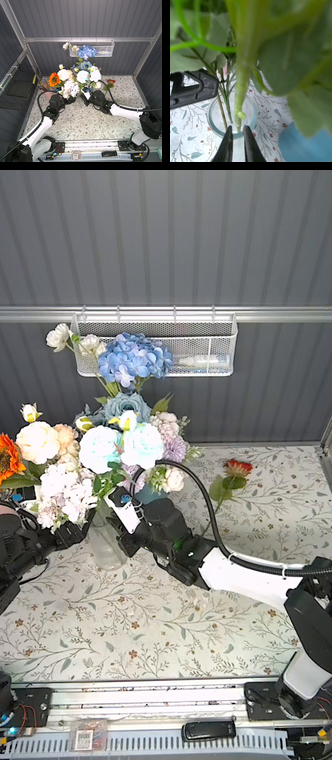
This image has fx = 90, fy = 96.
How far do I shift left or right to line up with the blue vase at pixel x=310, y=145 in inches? 5 inches right
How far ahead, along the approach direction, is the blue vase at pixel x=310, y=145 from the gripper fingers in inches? about 1 inch
